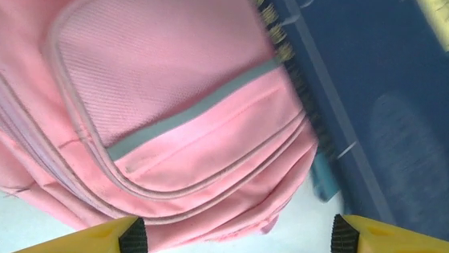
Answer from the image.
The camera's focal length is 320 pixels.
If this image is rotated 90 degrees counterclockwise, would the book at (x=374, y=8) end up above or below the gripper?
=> above
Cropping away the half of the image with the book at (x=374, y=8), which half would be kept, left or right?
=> left
